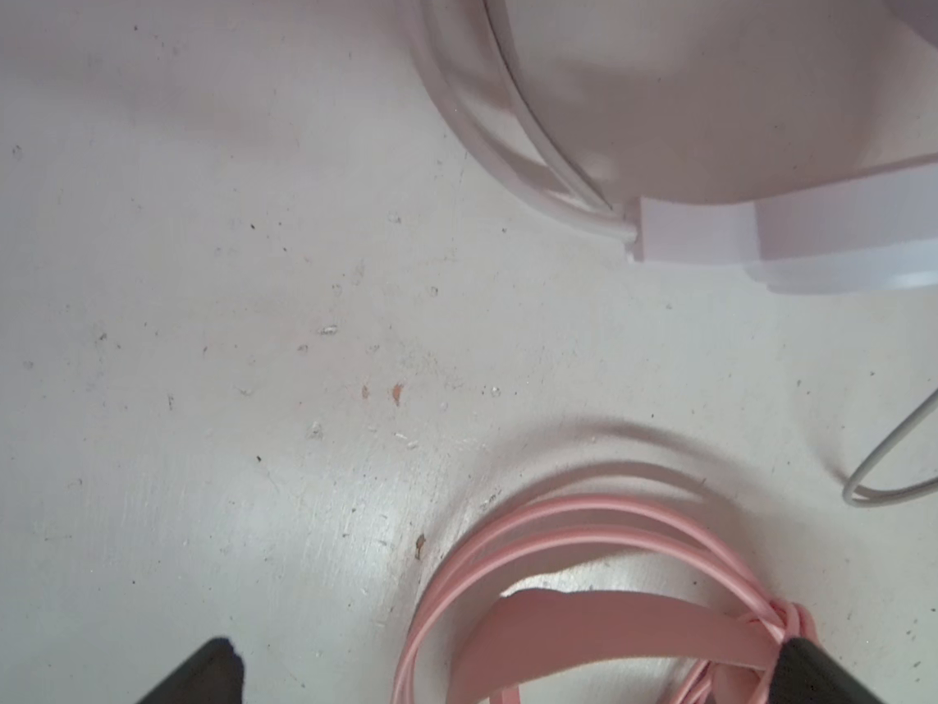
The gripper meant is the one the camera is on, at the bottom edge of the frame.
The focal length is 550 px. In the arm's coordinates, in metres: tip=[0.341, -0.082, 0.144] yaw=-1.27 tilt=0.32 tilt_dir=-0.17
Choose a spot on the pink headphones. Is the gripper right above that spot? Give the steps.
Pink headphones: pixel (538, 633)
Going straight down, the gripper lands at: (452, 428)
Gap right in the image ≈ 0.031 m
Gap up in the image ≈ -0.070 m
Image right, in the arm's axes = (cos(yaw), sin(yaw)) = (cos(-1.27), sin(-1.27)) = (0.296, -0.955)
Image up, in the arm's axes = (-sin(yaw), cos(yaw)) = (0.955, 0.296)
Move = gap right * image right + gap up * image up = 0.031 * (0.296, -0.955) + (-0.070) * (0.955, 0.296) = (-0.058, -0.050) m
New position = tip + move = (0.341, -0.082) + (-0.058, -0.050) = (0.283, -0.132) m
Length of the move = sqrt((-0.058)^2 + (-0.050)^2) = 0.077 m
Lined up (within 0.02 m)? 0.077 >= 0.02, so no
